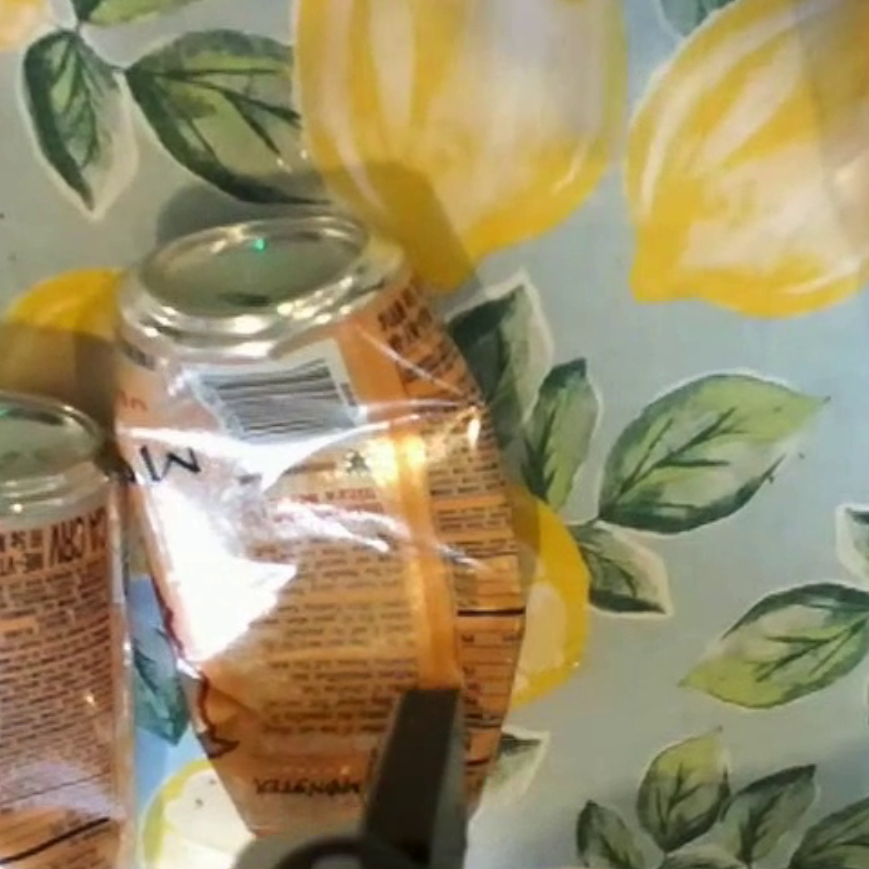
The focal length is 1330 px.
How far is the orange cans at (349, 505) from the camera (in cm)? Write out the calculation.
Real span ≈ 8.1 cm
Edge pixels: (149, 566), (498, 461)
Span in pixels = sqrt((498 - 149)^2 + (566 - 461)^2) = 364 px
Distance = focal length * real span / span in pixels = 1330 * 8.1 / 364 = 29.6 cm
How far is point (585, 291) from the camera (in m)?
0.302
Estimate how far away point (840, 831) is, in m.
0.376
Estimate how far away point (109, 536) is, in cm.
28.4
